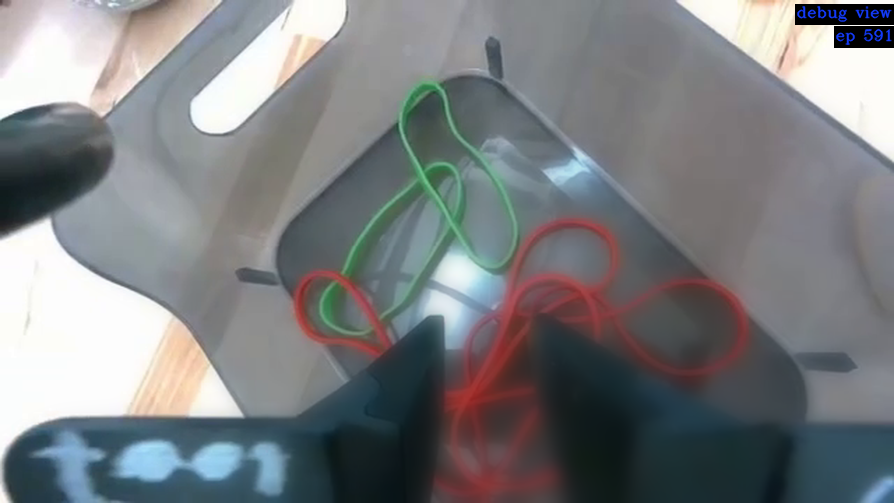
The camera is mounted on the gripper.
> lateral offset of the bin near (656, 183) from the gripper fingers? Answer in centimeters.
right: 6 cm
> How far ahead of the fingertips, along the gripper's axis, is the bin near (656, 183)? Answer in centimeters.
6 cm
